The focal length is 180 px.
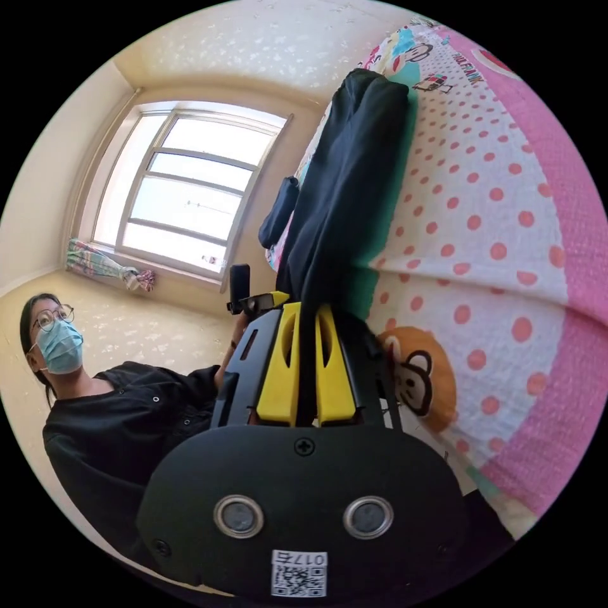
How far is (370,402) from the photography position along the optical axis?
0.202 ft

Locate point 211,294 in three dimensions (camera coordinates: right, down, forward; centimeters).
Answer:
(-91.7, -15.4, 160.9)

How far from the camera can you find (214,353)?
1167 millimetres

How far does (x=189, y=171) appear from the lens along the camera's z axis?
128.0cm

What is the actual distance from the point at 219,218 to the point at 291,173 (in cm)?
82.3

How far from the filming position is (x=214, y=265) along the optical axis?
1607 mm

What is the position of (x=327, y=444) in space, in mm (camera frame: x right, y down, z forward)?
(7, 41, 45)

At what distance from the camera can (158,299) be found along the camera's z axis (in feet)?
4.688

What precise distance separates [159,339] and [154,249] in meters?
1.148

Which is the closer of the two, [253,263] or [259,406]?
[259,406]

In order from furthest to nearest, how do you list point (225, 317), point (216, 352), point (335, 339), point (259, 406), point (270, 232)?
1. point (225, 317)
2. point (216, 352)
3. point (270, 232)
4. point (335, 339)
5. point (259, 406)

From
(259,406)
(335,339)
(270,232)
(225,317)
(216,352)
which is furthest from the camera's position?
(225,317)

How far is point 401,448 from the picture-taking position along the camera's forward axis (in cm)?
4.1

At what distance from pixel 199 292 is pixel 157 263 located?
624 mm

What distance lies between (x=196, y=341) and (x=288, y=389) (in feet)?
4.592

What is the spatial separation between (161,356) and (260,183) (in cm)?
157.9

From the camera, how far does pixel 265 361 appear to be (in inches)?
3.05

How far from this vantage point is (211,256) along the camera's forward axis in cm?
158.0

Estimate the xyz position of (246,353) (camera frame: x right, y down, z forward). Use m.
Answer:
(-0.028, 0.021, 0.083)

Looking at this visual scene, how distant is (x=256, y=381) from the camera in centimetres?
6.9

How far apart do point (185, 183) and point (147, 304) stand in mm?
1285

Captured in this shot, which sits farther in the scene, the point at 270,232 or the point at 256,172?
the point at 256,172

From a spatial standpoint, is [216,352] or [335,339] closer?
[335,339]
